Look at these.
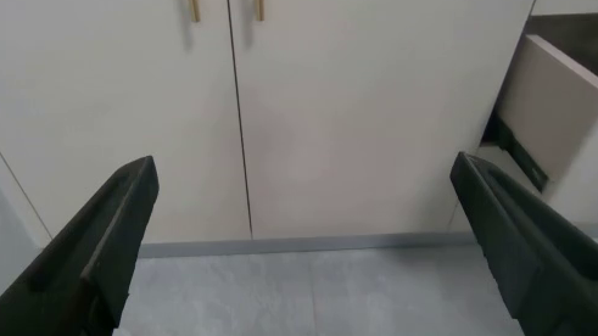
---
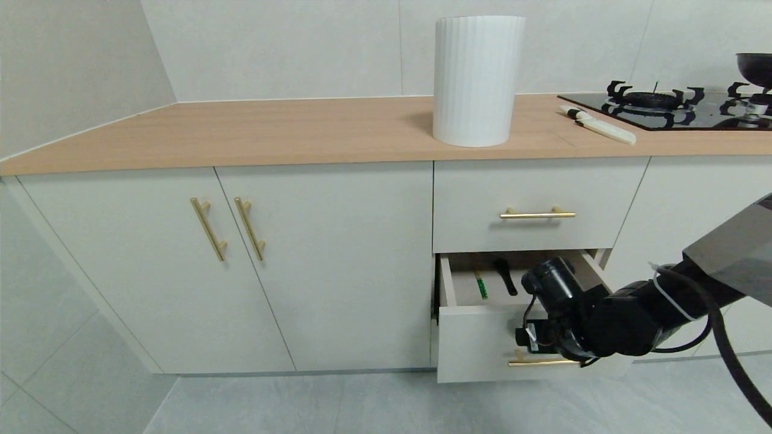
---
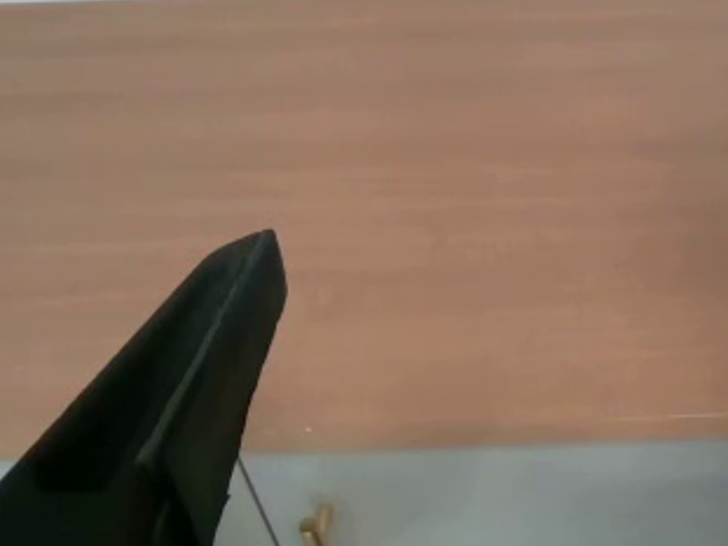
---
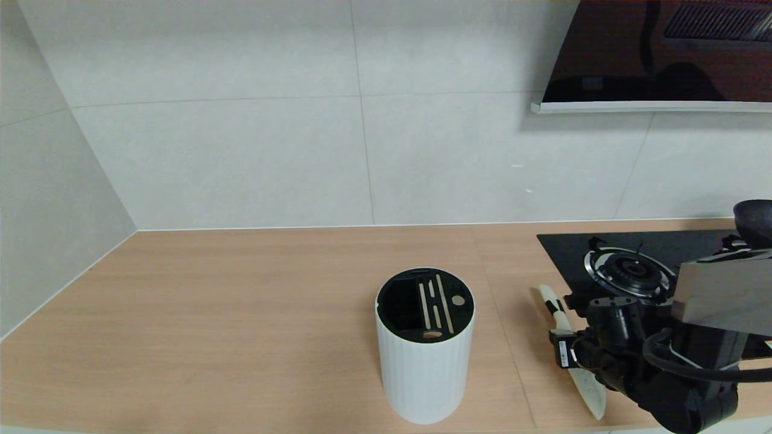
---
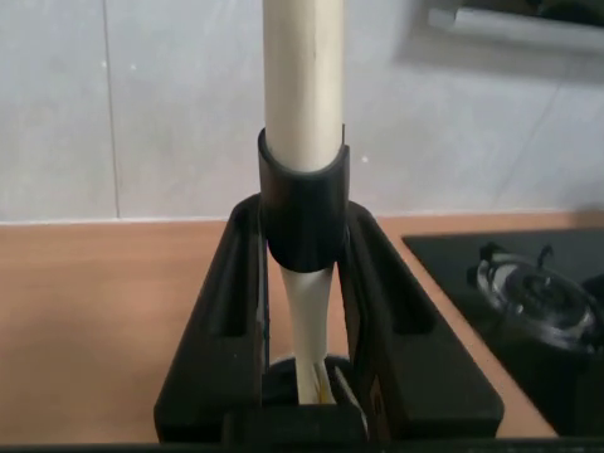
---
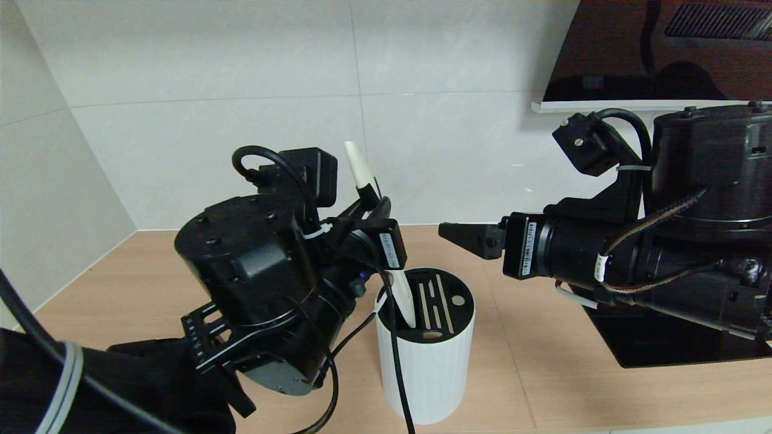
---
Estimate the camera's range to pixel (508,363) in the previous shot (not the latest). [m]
0.575m from the camera.
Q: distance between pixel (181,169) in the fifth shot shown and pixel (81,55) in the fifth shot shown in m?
~0.227m
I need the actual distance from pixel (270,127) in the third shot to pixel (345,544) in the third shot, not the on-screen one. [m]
They're about 0.332m apart.
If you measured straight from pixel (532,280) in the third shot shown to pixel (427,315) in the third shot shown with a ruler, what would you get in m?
~0.069m
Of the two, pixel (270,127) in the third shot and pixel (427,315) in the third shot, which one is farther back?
Farther: pixel (270,127) in the third shot
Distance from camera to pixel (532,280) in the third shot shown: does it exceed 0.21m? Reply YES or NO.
YES.
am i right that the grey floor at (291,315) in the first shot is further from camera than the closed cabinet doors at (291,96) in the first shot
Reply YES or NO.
YES.
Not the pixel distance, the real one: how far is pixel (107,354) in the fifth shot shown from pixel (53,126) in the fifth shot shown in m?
Approximately 0.349m.
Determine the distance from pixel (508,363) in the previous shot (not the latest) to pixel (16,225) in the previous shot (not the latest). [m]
~0.736m
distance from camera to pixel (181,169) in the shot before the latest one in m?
0.691m.
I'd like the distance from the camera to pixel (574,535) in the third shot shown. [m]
Around 0.465m.
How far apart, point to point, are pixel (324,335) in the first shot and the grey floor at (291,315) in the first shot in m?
Estimated: 0.081m.
